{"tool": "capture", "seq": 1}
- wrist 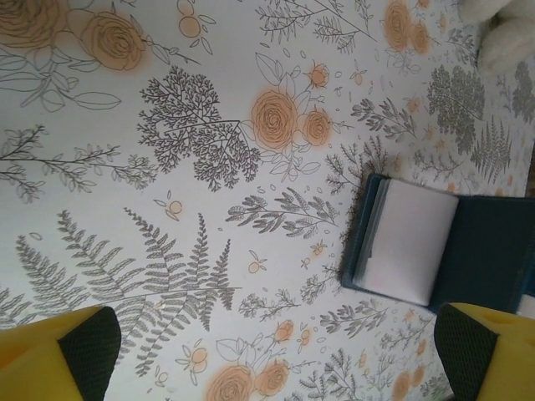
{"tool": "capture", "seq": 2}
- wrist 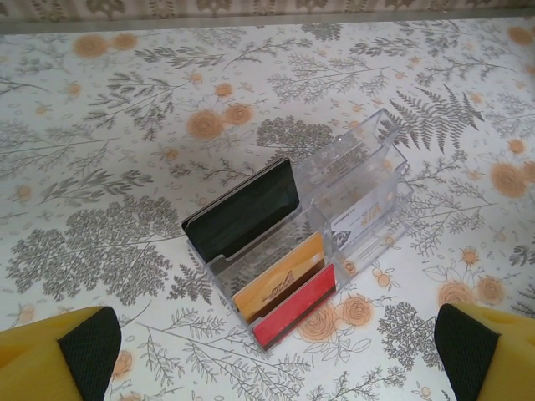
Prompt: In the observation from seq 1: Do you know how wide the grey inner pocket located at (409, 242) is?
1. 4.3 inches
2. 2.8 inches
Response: 2

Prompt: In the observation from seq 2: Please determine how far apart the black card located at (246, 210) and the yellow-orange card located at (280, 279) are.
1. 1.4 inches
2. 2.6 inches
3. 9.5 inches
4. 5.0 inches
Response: 2

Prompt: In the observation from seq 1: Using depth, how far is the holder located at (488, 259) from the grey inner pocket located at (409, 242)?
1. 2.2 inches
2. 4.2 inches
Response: 1

